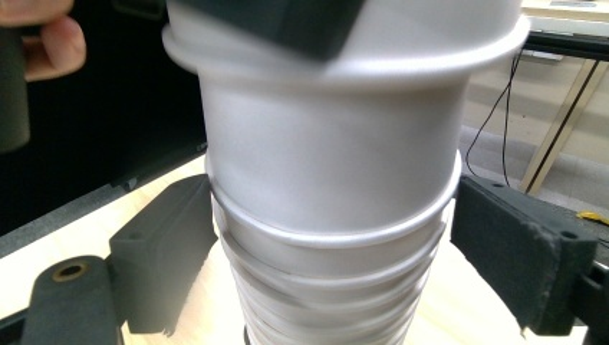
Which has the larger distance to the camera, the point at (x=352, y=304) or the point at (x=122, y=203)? point at (x=122, y=203)
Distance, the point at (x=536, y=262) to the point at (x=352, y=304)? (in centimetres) 4.3
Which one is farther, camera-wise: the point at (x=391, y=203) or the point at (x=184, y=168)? point at (x=184, y=168)
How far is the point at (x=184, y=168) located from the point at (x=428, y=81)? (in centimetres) 55.5
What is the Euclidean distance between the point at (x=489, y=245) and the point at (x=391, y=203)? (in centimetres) 3.8
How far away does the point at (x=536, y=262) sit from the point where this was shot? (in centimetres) 6.9
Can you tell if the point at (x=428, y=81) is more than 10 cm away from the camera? no
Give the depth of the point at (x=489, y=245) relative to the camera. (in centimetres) 8.3
